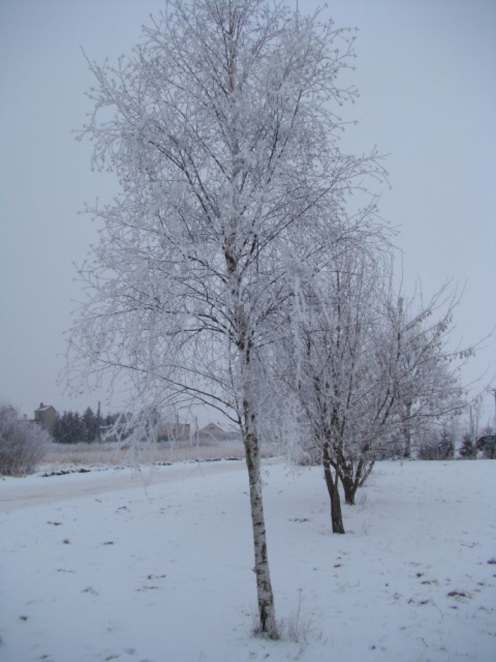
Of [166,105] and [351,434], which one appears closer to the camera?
[166,105]

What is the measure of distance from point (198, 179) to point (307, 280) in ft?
5.56

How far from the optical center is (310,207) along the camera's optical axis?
479 centimetres

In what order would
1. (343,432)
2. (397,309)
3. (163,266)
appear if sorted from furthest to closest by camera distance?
(397,309) > (343,432) > (163,266)

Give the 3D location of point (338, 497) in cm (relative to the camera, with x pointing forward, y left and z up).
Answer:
(855, -171, -314)

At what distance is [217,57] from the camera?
500cm

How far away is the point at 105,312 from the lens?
4.47m

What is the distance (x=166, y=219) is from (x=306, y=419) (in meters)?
4.55

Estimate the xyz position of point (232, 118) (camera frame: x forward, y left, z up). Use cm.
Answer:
(481, 16, 226)

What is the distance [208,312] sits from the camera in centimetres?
477

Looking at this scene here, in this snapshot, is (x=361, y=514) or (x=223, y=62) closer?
(x=223, y=62)

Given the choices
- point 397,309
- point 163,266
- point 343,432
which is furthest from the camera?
point 397,309

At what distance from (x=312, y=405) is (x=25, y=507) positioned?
25.8 feet

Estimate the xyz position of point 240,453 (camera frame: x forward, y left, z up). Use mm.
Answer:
(41281, 664, -11177)

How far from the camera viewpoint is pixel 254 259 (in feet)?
15.7

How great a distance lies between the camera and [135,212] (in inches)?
190

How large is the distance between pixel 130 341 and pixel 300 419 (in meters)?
3.94

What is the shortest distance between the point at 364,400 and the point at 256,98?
19.5 feet

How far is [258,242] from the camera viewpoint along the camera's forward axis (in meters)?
4.77

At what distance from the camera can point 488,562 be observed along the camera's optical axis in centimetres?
668

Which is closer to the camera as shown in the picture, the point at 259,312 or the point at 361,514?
the point at 259,312

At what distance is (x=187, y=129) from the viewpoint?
4789 mm

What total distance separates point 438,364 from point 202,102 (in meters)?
8.98
